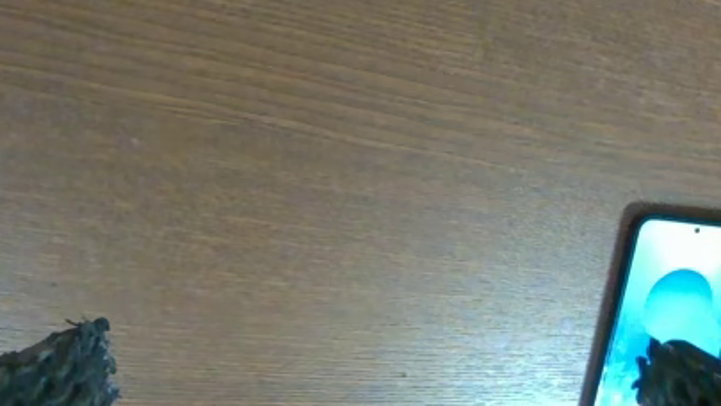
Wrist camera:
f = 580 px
Estimate how far from the lens pixel <171, 64> is.
Options: 257 mm | 426 mm | 706 mm
Answer: 257 mm
Is pixel <540, 45> further back in the scene than pixel <686, 323>?
Options: Yes | No
Answer: No
Depth to pixel <415, 123>, please.
Options: 563 mm | 281 mm
Answer: 281 mm
What is the direct line distance between pixel <686, 323> and pixel <540, 45>?
Options: 801 mm | 382 mm | 182 mm | 87 mm
Answer: 182 mm
Not the pixel distance, the real one: how far is pixel <527, 109> from pixel <461, 342>?
Options: 60 mm | 279 mm | 129 mm
Answer: 129 mm
Pixel <615, 255> and pixel <415, 123>: distance?
Options: 292 mm | 139 mm
Answer: 139 mm
